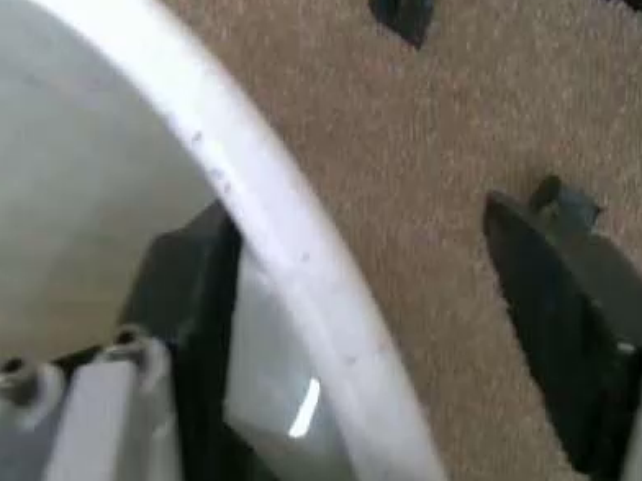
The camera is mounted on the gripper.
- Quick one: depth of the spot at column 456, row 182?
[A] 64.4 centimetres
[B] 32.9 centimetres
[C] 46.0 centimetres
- [B]
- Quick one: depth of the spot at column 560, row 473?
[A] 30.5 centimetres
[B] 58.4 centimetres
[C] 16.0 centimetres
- [A]
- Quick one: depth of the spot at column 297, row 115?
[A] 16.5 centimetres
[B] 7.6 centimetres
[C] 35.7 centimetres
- [C]
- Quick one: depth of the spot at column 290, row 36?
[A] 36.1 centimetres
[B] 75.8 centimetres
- [A]
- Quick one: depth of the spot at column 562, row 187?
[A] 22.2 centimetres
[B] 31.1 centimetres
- [B]
